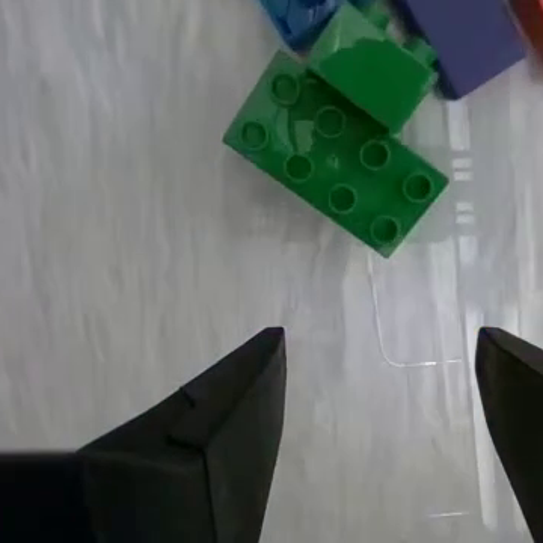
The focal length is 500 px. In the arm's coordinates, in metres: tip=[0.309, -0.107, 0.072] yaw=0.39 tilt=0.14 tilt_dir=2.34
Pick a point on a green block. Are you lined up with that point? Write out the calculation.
Green block: at (306, 136)
Where the gripper would land: (367, 276)
Gap right in the picture ~ -0.019 m
Gap up in the picture ~ 0.048 m
Picture right, in the arm's axes = (cos(yaw), sin(yaw)) = (cos(0.39), sin(0.39)) = (0.925, 0.380)
Picture up, in the arm's axes = (-sin(yaw), cos(yaw)) = (-0.380, 0.925)
Move = gap right * picture right + gap up * picture up = -0.019 * (0.925, 0.380) + 0.048 * (-0.380, 0.925) = (-0.036, 0.037) m
Target = tip + move = (0.309, -0.107) + (-0.036, 0.037) = (0.273, -0.070) m
Distance to move = sqrt((-0.036)**2 + 0.037**2) = 0.052 m
Lined up (within 0.02 m)? 0.052 >= 0.02, so no
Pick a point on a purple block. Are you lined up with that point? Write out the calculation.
Purple block: at (468, 29)
Where the gripper would land: (367, 276)
Gap right in the picture ~ 0.027 m
Gap up in the picture ~ 0.079 m
Picture right, in the arm's axes = (cos(yaw), sin(yaw)) = (cos(0.39), sin(0.39)) = (0.925, 0.380)
Picture up, in the arm's axes = (-sin(yaw), cos(yaw)) = (-0.380, 0.925)
Move = gap right * picture right + gap up * picture up = 0.027 * (0.925, 0.380) + 0.079 * (-0.380, 0.925) = (-0.005, 0.083) m
Target = tip + move = (0.309, -0.107) + (-0.005, 0.083) = (0.304, -0.024) m
Distance to move = sqrt((-0.005)**2 + 0.083**2) = 0.083 m
Lined up (within 0.02 m)? 0.083 >= 0.02, so no
